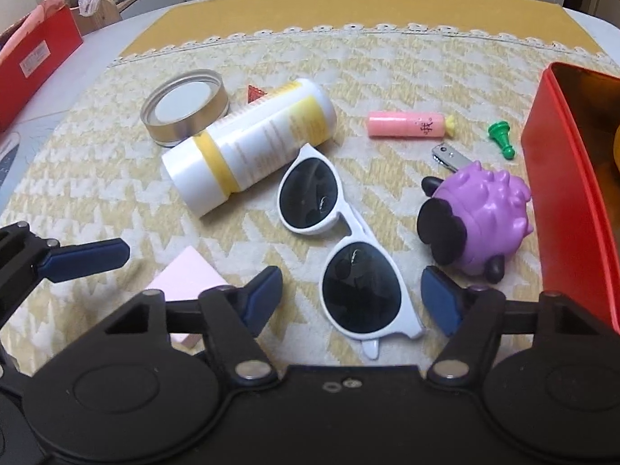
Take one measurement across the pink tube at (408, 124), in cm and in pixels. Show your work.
Actual span ≈ 6.0 cm
Endpoints: (366, 124), (454, 125)
Span in pixels = √((454 − 366)² + (125 − 124)²) = 88 px
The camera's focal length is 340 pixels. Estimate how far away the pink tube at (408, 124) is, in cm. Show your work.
Depth = focal length × actual span ÷ span in pixels = 340 × 6.0 ÷ 88 = 23.2 cm
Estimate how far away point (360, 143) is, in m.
0.227
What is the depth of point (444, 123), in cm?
21.6
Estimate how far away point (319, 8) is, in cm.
38.3
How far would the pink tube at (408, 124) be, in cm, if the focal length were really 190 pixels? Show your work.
Depth = focal length × actual span ÷ span in pixels = 190 × 6.0 ÷ 88 = 13.0 cm
